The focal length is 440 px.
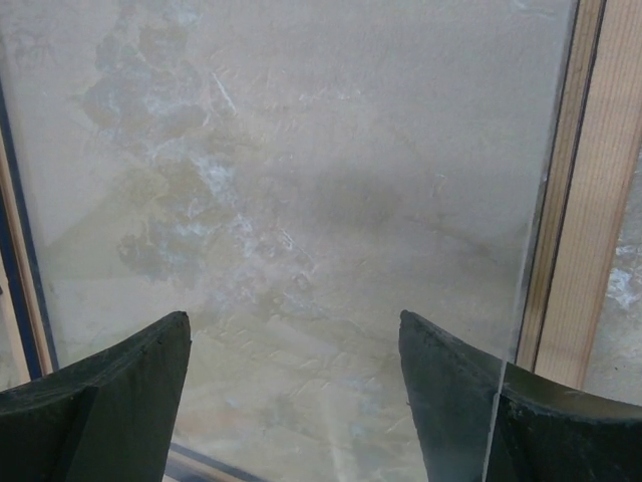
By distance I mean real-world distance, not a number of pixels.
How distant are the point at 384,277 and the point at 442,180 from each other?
0.157 ft

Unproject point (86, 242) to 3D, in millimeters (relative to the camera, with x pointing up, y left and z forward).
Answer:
(-1, 145, 260)

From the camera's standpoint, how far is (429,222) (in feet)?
0.572

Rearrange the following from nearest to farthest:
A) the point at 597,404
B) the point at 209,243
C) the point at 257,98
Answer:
the point at 597,404
the point at 257,98
the point at 209,243

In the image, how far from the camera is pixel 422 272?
181mm

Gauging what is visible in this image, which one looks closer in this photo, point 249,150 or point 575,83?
point 575,83

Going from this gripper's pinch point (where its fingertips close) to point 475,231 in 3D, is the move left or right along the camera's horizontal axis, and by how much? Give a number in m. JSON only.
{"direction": "right", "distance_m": 0.068}

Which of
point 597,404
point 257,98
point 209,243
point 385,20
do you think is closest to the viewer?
point 597,404

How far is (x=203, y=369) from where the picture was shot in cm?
25.0

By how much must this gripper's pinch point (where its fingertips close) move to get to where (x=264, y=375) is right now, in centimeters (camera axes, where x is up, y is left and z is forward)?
(-4.4, 2.1, 8.5)

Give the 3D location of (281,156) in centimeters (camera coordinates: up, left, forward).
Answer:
(3.7, 1.8, 19.2)

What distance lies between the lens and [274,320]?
0.219 meters

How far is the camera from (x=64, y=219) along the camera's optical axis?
262 millimetres

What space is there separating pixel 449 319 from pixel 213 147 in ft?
0.431

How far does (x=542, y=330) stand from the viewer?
6.57 inches

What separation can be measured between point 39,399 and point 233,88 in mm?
154

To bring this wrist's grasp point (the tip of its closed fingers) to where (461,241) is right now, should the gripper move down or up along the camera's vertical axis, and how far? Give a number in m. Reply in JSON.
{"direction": "up", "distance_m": 0.028}

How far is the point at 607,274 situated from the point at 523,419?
0.106 metres

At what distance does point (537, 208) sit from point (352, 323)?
91mm

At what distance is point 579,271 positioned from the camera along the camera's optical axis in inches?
6.09

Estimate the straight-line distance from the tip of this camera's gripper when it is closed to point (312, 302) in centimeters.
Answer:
6.0

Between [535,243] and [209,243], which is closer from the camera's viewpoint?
[535,243]

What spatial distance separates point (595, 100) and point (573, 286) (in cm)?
6.2

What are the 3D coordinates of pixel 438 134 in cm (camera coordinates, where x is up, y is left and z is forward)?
(3.9, -4.3, 16.4)

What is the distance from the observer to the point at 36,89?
241 millimetres

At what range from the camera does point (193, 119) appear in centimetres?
20.4

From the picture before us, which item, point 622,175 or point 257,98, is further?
point 257,98
